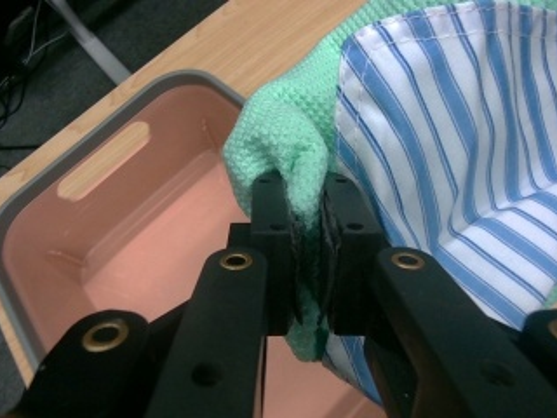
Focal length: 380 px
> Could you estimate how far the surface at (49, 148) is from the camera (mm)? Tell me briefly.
The depth of the surface at (49, 148) is 395 mm.
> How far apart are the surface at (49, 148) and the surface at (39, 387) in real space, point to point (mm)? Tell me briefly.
Taking depth into account, the surface at (49, 148) and the surface at (39, 387) are 416 mm apart.
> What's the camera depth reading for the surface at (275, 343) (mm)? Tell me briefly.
The surface at (275, 343) has a depth from the camera of 256 mm.
